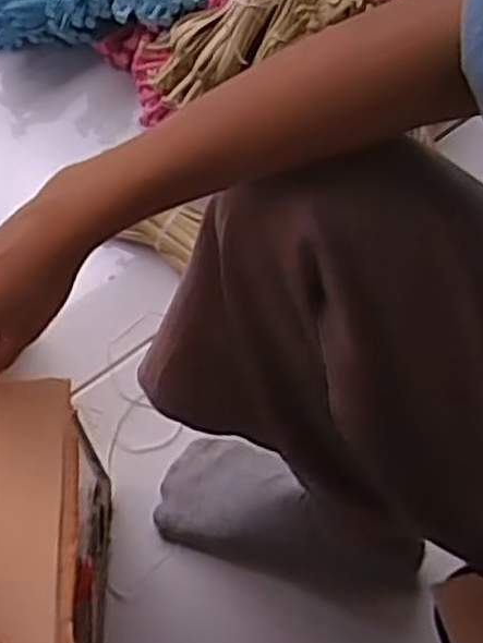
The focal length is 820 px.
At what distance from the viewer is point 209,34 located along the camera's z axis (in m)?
0.71

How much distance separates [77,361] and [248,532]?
20.8 cm

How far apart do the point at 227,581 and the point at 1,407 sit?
28.8 cm

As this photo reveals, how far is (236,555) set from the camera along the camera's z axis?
688 millimetres

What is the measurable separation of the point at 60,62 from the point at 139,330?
33.5cm

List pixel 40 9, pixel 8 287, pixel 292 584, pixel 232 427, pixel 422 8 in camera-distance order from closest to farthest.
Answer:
pixel 422 8, pixel 8 287, pixel 232 427, pixel 292 584, pixel 40 9

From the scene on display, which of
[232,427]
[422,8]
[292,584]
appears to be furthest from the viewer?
[292,584]

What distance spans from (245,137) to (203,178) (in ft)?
0.09

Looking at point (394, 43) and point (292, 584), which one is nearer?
point (394, 43)

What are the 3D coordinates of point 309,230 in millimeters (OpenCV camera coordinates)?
(30, -42, 376)

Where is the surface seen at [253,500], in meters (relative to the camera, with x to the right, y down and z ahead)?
(0.007, 0.137, 0.680)

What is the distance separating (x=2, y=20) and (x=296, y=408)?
0.53 metres

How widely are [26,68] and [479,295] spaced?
644 millimetres

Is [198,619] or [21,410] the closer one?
[21,410]

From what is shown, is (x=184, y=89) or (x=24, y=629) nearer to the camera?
(x=24, y=629)

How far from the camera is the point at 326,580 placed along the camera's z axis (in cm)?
68.6

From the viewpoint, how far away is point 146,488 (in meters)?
0.71

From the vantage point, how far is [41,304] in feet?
1.36

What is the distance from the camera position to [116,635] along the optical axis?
68.6 centimetres

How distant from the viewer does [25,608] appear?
45.2 centimetres

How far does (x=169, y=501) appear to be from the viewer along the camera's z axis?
27.42 inches

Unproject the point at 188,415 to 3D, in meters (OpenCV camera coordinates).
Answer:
(-0.038, 0.063, 0.584)

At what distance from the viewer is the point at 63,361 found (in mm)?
745
